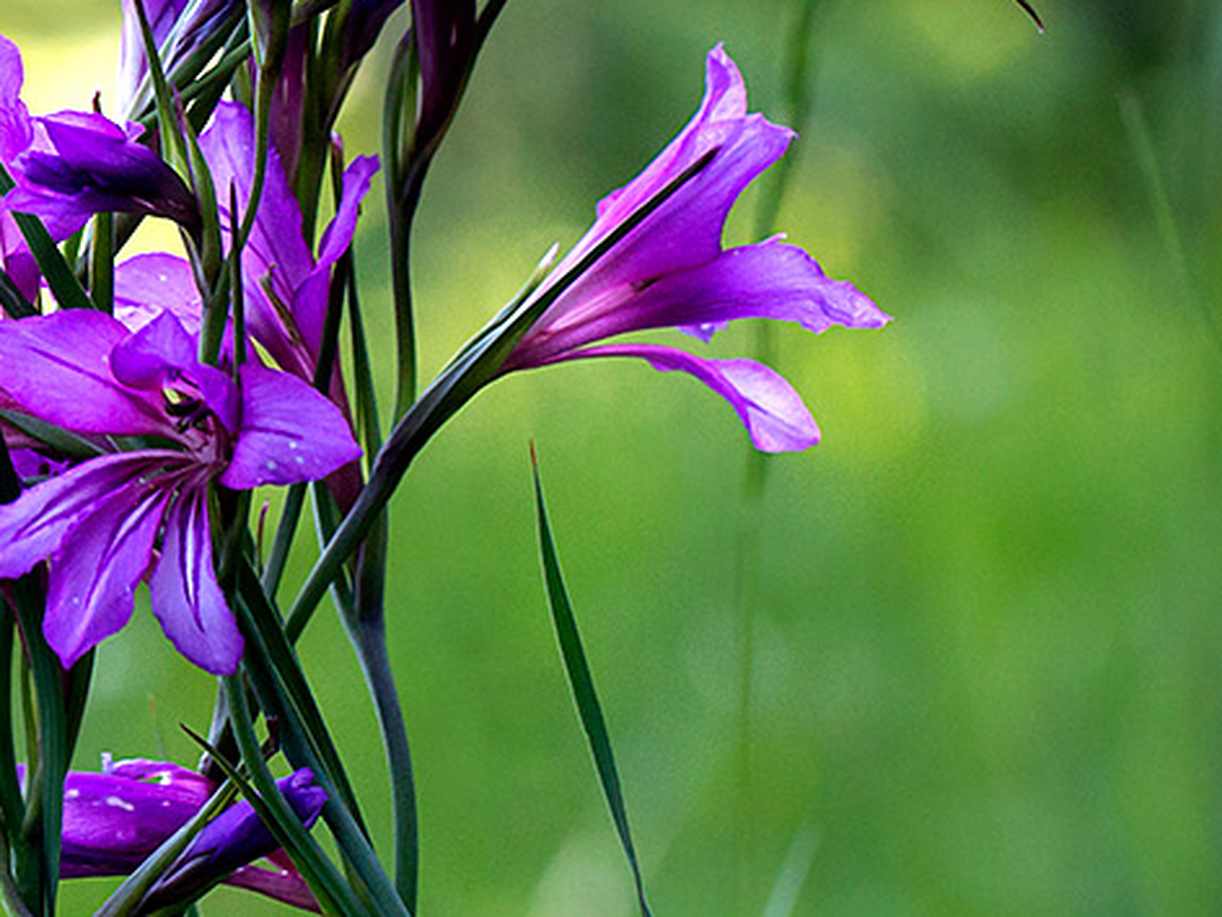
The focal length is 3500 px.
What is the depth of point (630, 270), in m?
0.36
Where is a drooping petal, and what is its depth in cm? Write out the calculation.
Pixel: (736, 389)
Opposite edges: (583, 350), (819, 433)
Size in pixels = √((819 - 583)² + (433 - 350)²) = 250 px
Real size ≈ 2.5 cm
Distance = focal length · real size / size in pixels = 3500 · 2.5 / 250 = 35.0 cm
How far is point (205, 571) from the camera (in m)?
0.33
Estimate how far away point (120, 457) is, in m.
0.33
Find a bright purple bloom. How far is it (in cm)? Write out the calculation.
Pixel: (697, 270)
Opposite edges: (710, 50), (754, 446)
Size in pixels = √((754 - 710)² + (446 - 50)²) = 398 px
Real size ≈ 4.0 cm
Distance = focal length · real size / size in pixels = 3500 · 4.0 / 398 = 35.2 cm
